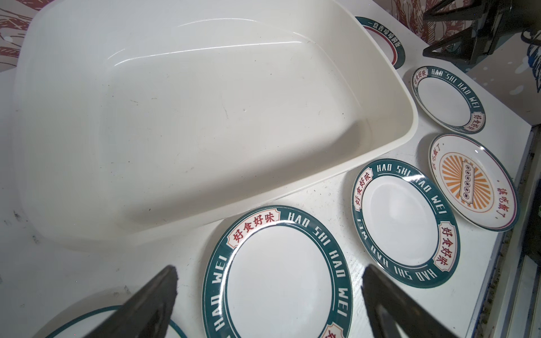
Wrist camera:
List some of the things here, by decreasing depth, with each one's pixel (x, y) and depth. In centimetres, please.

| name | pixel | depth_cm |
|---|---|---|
| white plate green rim | [398, 60] | 47.3 |
| white plate green rim | [476, 123] | 42.2 |
| white plate green rim | [477, 186] | 36.1 |
| white plastic bin | [138, 121] | 28.2 |
| white plate green rim | [442, 264] | 27.8 |
| white plate green rim | [217, 322] | 20.6 |

